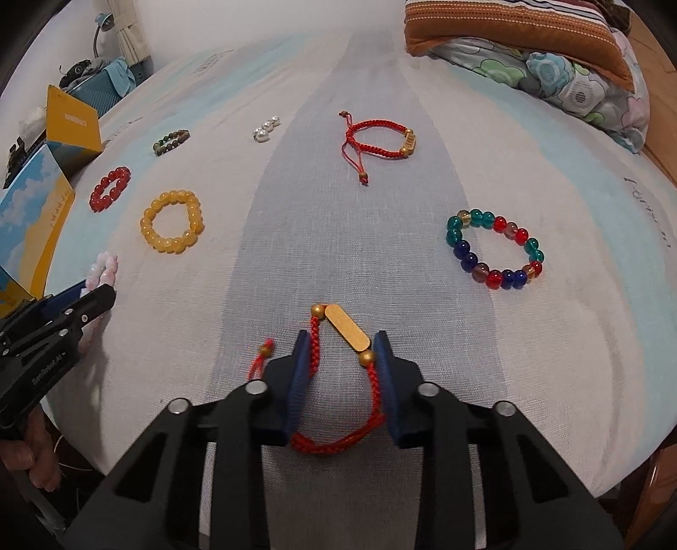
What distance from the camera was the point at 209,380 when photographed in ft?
0.353

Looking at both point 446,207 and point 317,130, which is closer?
point 446,207

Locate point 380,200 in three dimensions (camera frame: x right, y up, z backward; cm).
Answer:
(2.3, 4.9, -16.5)

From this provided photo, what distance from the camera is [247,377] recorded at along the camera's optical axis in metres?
0.109

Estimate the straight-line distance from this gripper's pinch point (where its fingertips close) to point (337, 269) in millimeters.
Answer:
42

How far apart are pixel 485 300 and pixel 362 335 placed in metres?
0.070

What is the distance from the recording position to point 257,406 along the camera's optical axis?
0.227ft

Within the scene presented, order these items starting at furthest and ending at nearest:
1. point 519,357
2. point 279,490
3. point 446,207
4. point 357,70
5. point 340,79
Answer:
1. point 357,70
2. point 340,79
3. point 446,207
4. point 519,357
5. point 279,490

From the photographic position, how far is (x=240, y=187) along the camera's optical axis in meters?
0.179

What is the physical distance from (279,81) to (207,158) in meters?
0.301

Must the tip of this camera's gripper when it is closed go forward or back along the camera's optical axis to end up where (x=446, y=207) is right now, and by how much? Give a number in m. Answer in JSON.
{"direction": "forward", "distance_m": 0.033}

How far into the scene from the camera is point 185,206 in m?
0.175

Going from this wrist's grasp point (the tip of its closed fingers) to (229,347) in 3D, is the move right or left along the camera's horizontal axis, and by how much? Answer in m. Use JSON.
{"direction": "left", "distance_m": 0.059}

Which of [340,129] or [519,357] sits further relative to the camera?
[340,129]

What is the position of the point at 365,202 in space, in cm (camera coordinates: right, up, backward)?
(1.3, 4.8, -16.4)

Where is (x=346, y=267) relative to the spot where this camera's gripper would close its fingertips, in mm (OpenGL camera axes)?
(-1, 41, -10)

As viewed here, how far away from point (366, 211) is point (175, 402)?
14.3 cm

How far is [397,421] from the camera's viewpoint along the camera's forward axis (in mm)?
67

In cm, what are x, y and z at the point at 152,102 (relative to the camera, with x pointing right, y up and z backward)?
(-58.8, 52.8, -49.3)

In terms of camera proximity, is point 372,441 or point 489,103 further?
point 489,103

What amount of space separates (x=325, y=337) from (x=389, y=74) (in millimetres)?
487

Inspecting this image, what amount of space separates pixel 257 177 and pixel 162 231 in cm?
8.6

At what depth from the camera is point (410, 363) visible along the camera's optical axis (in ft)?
0.303

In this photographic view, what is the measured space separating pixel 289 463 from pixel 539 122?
513 mm

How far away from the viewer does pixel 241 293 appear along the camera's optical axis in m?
0.133

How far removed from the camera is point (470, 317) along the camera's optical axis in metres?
0.123

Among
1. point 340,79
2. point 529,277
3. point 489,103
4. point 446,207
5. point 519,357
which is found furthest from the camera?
point 340,79
